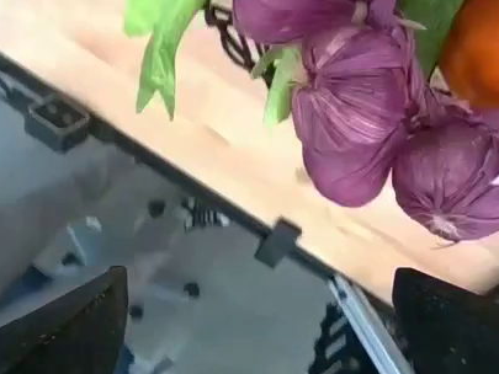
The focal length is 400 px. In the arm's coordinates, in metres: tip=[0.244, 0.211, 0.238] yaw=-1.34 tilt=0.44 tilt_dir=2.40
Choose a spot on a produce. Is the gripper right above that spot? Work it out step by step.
Produce: pixel (458, 172)
Going straight down, the gripper lands at: (321, 161)
Offset right in the picture ~ 0.052 m
Offset up in the picture ~ 0.004 m
Picture right, in the arm's axes = (cos(yaw), sin(yaw)) = (cos(-1.34), sin(-1.34)) = (0.229, -0.973)
Picture up, in the arm's axes = (-sin(yaw), cos(yaw)) = (0.973, 0.229)
Move = offset right * picture right + offset up * picture up = 0.052 * (0.229, -0.973) + 0.004 * (0.973, 0.229) = (0.016, -0.050) m
Target = tip + move = (0.244, 0.211) + (0.016, -0.050) = (0.260, 0.161) m
Length of the move = sqrt(0.016**2 + (-0.050)**2) = 0.052 m
Lined up (within 0.02 m)? 0.052 >= 0.02, so no
